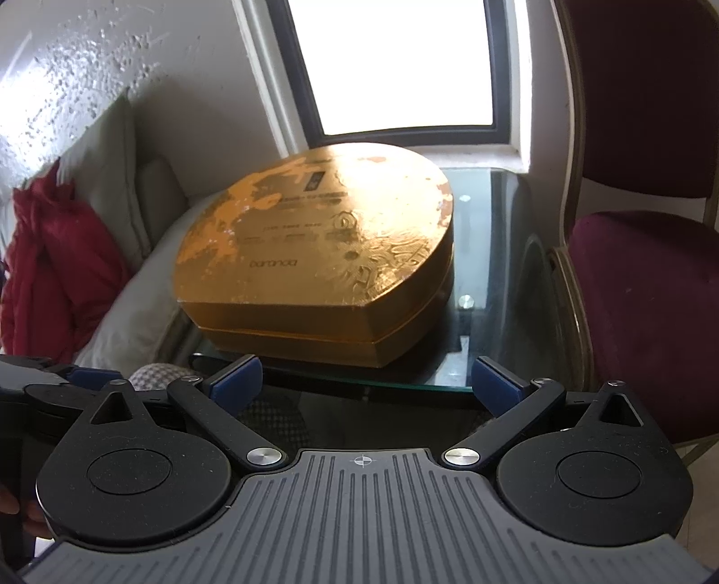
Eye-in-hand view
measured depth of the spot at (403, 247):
12.3 in.
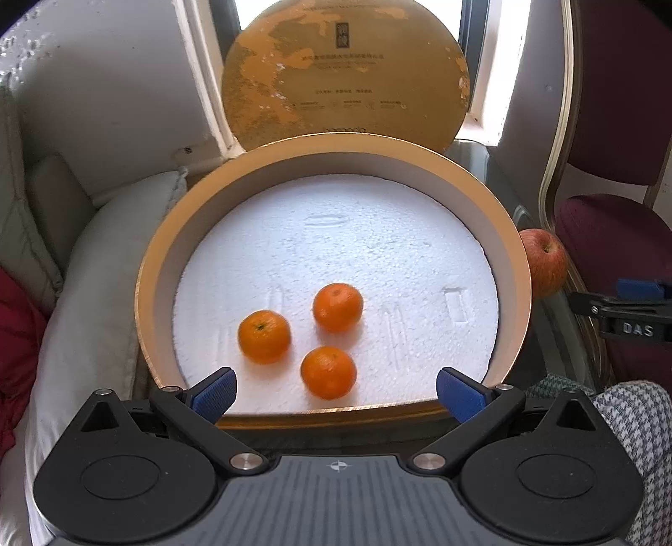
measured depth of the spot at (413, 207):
14.1 in.
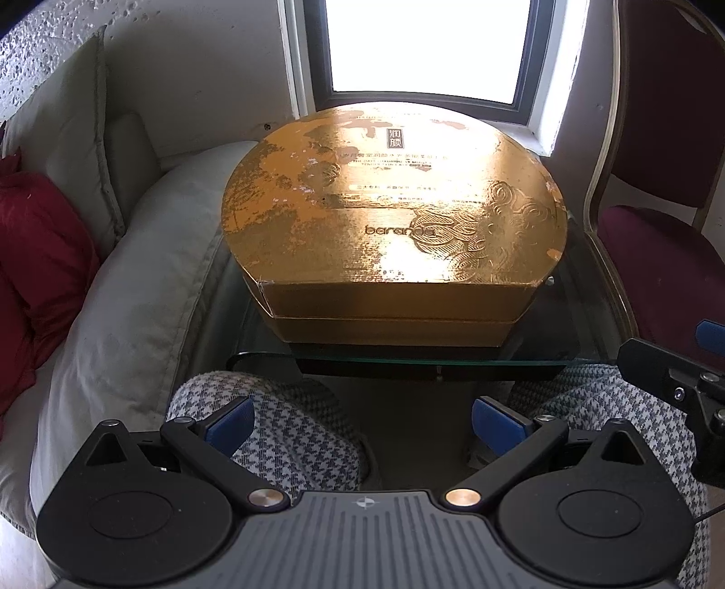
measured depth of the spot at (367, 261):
10.2 in.
